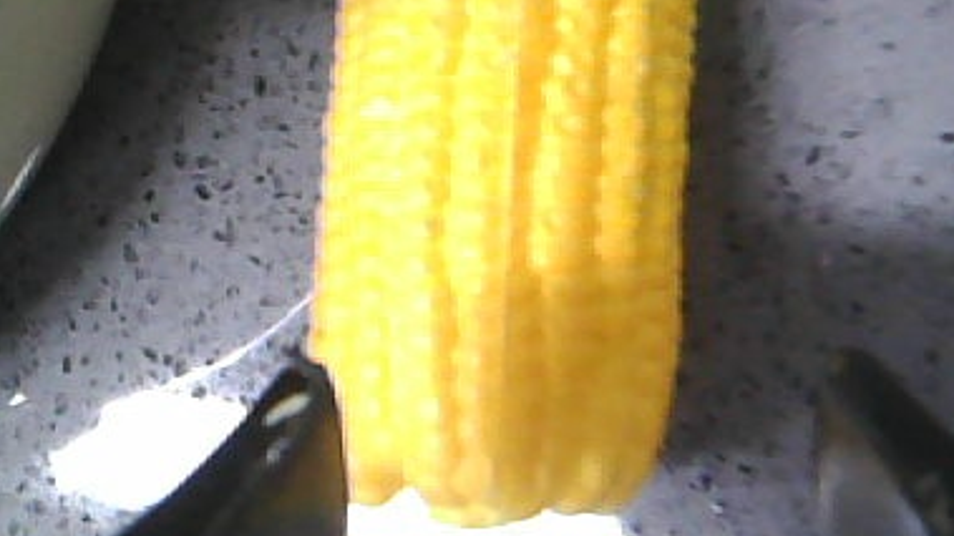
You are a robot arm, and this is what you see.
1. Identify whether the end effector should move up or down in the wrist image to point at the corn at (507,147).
up
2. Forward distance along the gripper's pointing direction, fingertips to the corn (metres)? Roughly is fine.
0.03m
